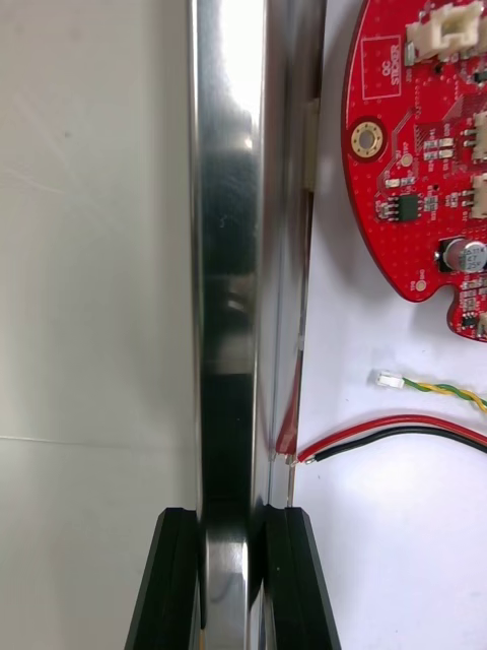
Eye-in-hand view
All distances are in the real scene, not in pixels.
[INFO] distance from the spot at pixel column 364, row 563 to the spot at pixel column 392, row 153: 12.9 centimeters
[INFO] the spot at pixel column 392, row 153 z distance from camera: 8.5 centimeters
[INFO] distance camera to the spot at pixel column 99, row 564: 14.3 centimeters
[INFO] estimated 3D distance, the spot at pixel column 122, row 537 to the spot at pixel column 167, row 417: 5.3 centimeters
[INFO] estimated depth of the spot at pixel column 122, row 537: 13.8 centimeters
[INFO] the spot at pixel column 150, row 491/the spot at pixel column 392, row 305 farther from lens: the spot at pixel column 150, row 491
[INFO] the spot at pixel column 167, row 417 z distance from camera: 11.9 centimeters
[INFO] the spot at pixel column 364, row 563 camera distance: 13.6 centimeters
